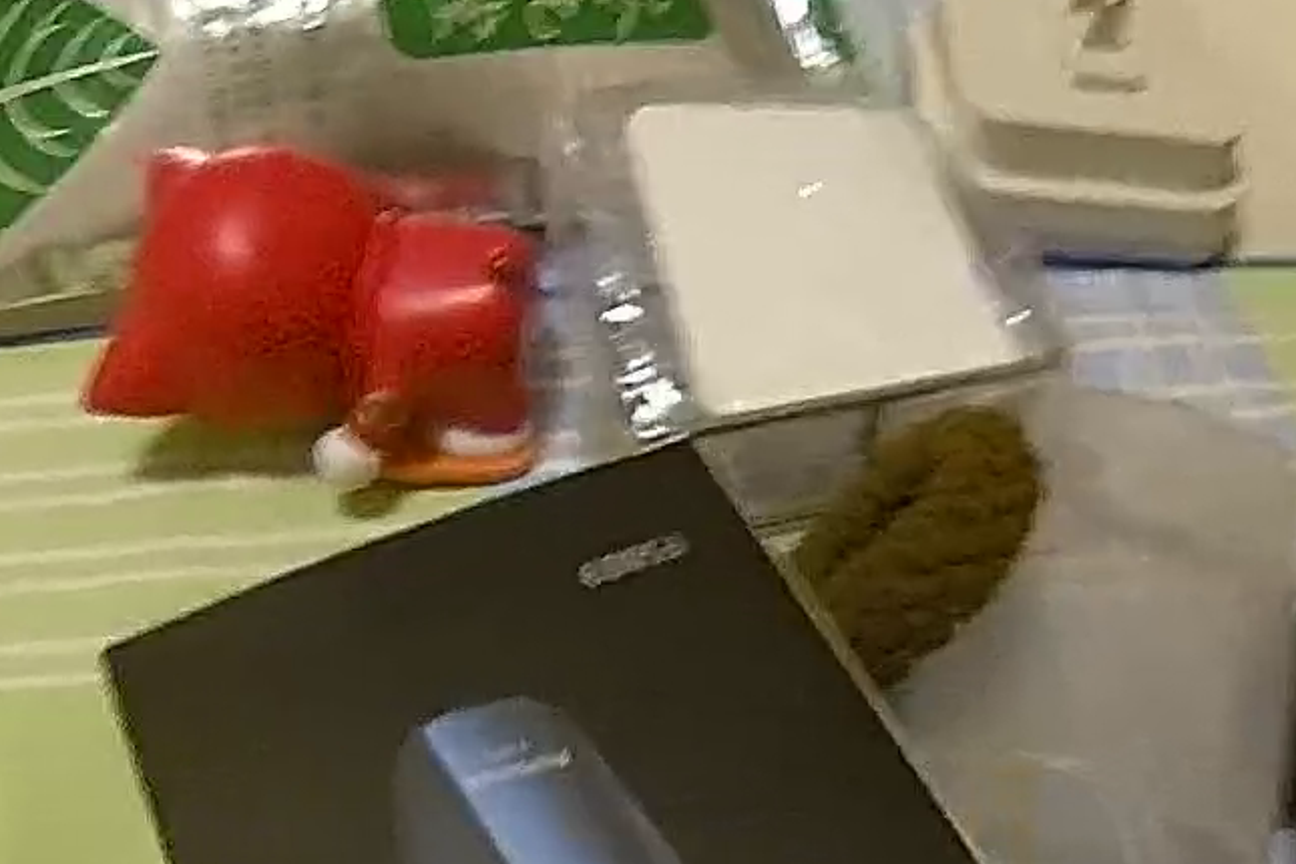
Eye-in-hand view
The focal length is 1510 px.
The estimate for the length of the red toy is 6 centimetres.
The red toy has a depth from the camera of 22 centimetres.
The span of the red toy from edge to edge is 4 centimetres.
